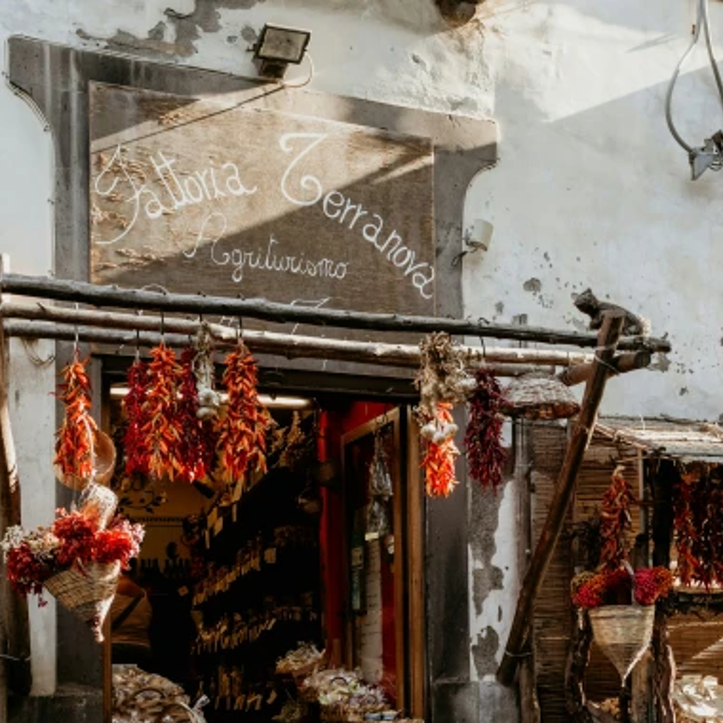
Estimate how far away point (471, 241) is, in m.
8.422
